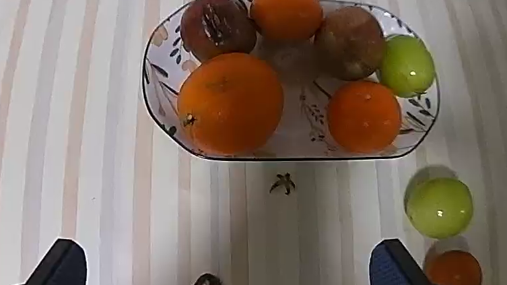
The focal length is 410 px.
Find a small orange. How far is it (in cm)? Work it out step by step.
Location: (284, 11)
Opposite edges: (250, 11), (322, 11)
Apparent size = 322 - 250 = 72 px
Real size ~ 6.0 cm
Distance = focal length * real size / apparent size = 410 * 6.0 / 72 = 34.2 cm
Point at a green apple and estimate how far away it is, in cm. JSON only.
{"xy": [408, 71], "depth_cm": 32.7}
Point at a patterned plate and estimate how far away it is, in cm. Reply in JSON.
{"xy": [303, 138], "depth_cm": 34.7}
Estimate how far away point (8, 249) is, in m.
0.313
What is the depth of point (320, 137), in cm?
34.8
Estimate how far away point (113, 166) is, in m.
0.341
